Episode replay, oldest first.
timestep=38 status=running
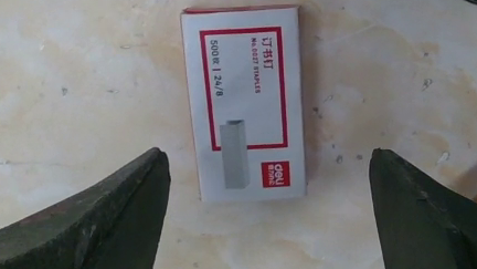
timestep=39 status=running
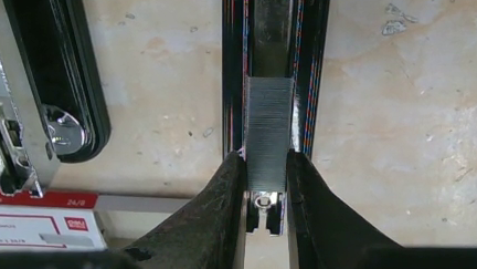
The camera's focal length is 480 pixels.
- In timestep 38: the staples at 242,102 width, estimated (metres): 0.04
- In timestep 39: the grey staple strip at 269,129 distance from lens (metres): 0.14
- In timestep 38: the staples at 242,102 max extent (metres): 0.07
